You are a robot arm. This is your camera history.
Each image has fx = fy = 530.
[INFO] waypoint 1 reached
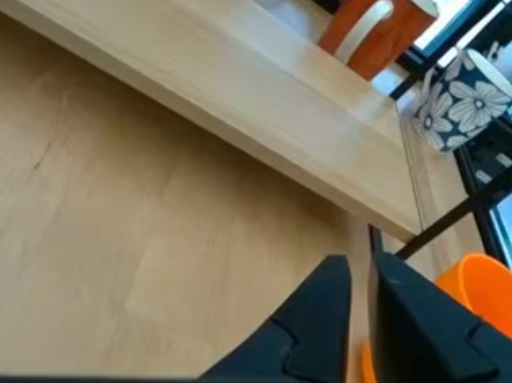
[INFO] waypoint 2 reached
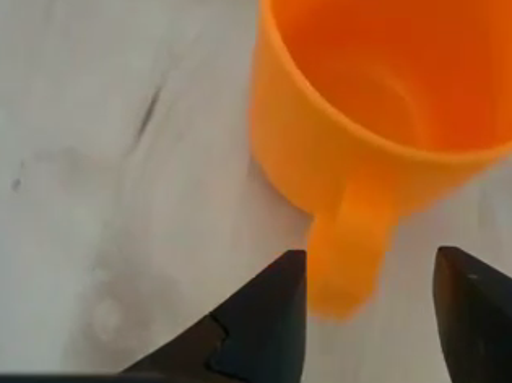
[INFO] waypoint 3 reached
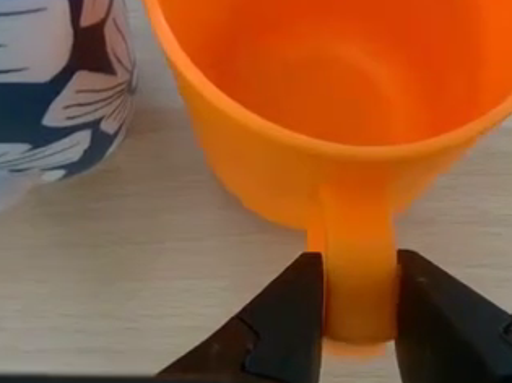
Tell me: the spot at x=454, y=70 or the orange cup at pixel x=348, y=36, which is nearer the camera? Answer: spot at x=454, y=70
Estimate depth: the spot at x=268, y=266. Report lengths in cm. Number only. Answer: 17.8
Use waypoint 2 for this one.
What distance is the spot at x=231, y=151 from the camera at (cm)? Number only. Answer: 20.5
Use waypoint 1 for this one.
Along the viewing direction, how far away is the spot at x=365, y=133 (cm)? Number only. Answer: 42.1
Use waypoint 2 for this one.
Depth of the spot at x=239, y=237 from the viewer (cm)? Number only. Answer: 19.6
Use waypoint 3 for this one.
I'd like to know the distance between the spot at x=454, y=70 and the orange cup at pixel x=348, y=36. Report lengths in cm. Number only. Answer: 4.4
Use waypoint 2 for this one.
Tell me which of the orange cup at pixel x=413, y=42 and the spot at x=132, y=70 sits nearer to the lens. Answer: orange cup at pixel x=413, y=42
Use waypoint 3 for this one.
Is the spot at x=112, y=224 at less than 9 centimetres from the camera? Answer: no
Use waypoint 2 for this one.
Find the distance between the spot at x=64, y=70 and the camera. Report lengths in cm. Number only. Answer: 20.8
